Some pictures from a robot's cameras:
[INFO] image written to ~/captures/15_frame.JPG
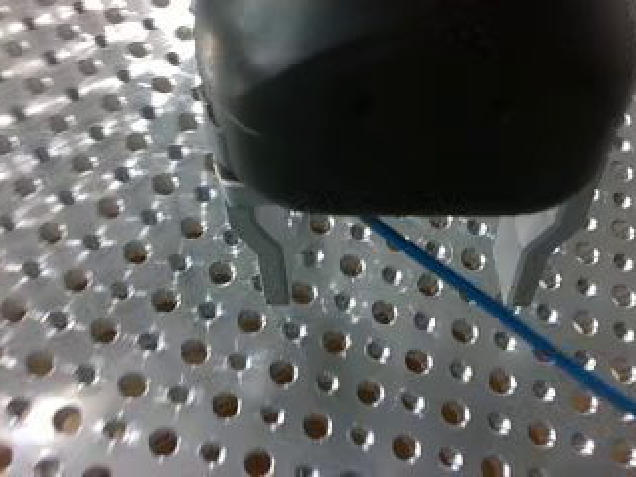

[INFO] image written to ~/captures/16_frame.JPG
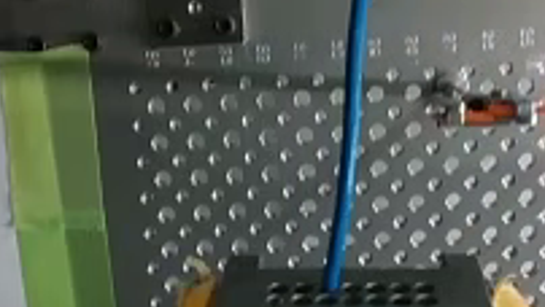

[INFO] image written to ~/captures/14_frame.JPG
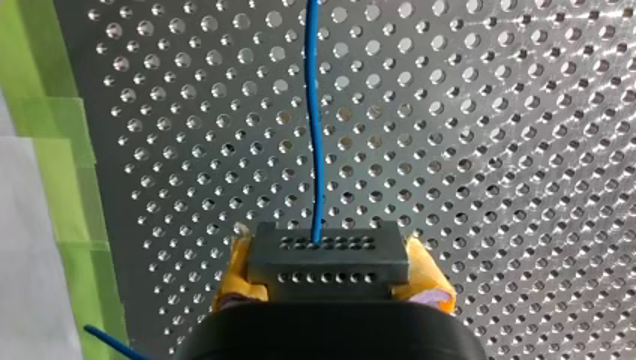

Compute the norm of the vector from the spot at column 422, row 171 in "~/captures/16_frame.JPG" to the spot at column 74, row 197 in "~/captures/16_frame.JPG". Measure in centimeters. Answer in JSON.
{"value_cm": 19.4}
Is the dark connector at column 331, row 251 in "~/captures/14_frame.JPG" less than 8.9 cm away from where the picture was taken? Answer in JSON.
{"value": false}
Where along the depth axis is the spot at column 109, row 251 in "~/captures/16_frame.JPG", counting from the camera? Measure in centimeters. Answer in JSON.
{"value_cm": 46.4}
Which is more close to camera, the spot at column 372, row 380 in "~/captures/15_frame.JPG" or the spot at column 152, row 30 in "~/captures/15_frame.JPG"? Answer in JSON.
{"value": "spot at column 372, row 380 in \"~/captures/15_frame.JPG\""}
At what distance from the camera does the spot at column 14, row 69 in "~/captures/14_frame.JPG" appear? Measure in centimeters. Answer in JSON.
{"value_cm": 29.3}
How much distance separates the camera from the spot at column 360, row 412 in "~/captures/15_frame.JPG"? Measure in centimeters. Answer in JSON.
{"value_cm": 18.8}
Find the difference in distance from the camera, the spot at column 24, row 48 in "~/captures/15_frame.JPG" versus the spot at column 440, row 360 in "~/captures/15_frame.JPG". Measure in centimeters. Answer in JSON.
{"value_cm": 4.2}
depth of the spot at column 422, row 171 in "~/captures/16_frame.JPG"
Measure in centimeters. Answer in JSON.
{"value_cm": 43.8}
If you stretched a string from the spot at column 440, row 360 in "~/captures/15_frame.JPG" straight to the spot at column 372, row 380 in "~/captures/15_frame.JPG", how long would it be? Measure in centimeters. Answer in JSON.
{"value_cm": 2.4}
